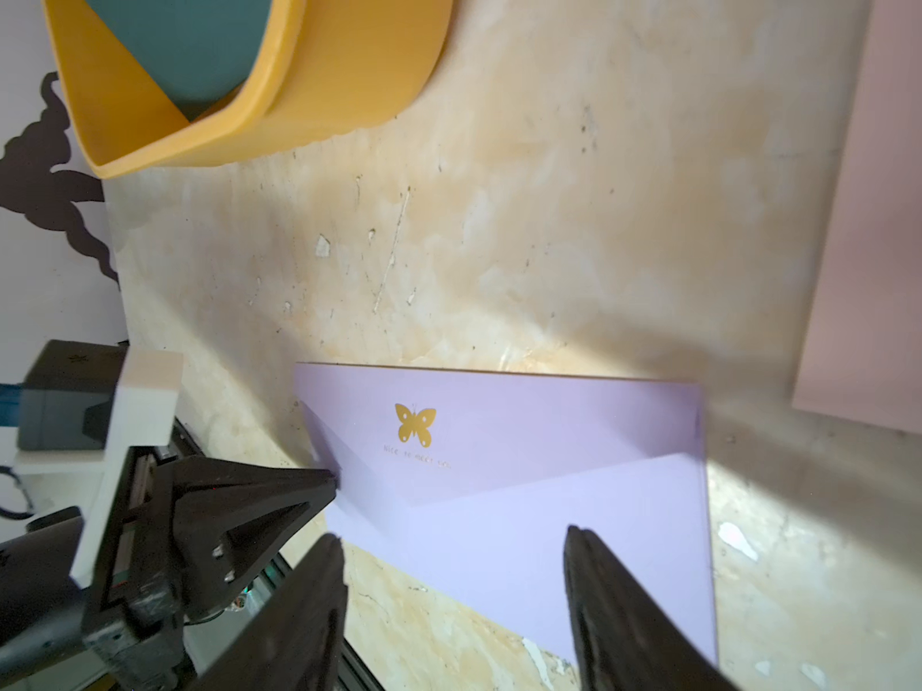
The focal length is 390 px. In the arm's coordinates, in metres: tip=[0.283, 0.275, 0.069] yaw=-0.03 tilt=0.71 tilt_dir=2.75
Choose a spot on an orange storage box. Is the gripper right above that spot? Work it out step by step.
Orange storage box: pixel (335, 78)
Going straight down, the gripper lands at: (560, 453)
Gap right in the image: about -0.054 m
Gap up in the image: about 0.112 m
Image right, in the arm's axes = (cos(yaw), sin(yaw)) = (cos(-0.03), sin(-0.03)) = (1.000, -0.030)
Image up, in the arm's axes = (-sin(yaw), cos(yaw)) = (0.030, 1.000)
Move = gap right * image right + gap up * image up = -0.054 * (1.000, -0.030) + 0.112 * (0.030, 1.000) = (-0.051, 0.114) m
New position = tip + move = (0.283, 0.275) + (-0.051, 0.114) = (0.232, 0.389) m
Length of the move = sqrt((-0.051)^2 + 0.114^2) = 0.125 m
Lined up (within 0.02 m)? 0.125 >= 0.02, so no
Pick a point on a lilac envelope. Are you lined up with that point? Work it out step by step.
Lilac envelope: pixel (514, 478)
Going straight down, the gripper lands at: (560, 453)
Gap right in the image: about -0.019 m
Gap up in the image: about -0.017 m
Image right, in the arm's axes = (cos(yaw), sin(yaw)) = (cos(-0.03), sin(-0.03)) = (1.000, -0.030)
Image up, in the arm's axes = (-sin(yaw), cos(yaw)) = (0.030, 1.000)
Move = gap right * image right + gap up * image up = -0.019 * (1.000, -0.030) + (-0.017) * (0.030, 1.000) = (-0.020, -0.016) m
New position = tip + move = (0.283, 0.275) + (-0.020, -0.016) = (0.263, 0.259) m
Length of the move = sqrt((-0.020)^2 + (-0.016)^2) = 0.026 m
Lined up (within 0.02 m)? 0.026 >= 0.02, so no
